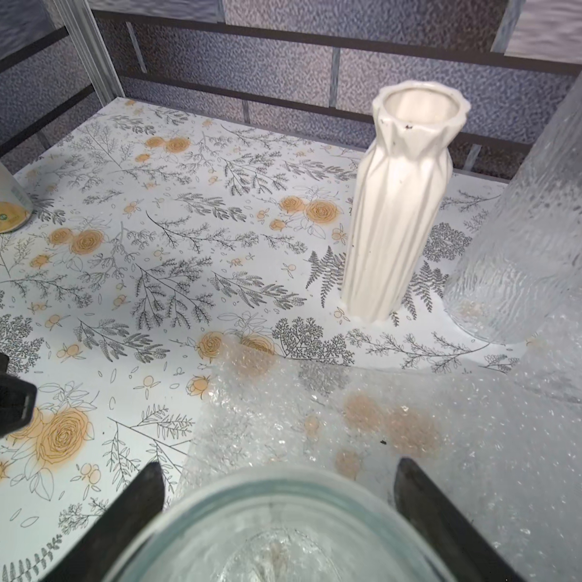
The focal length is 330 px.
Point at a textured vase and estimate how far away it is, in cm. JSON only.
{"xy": [405, 166], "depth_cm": 19.4}
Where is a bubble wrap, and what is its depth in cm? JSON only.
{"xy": [580, 451], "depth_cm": 24.4}
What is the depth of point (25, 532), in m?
0.240
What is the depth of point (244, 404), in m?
0.281
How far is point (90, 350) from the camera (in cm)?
31.9
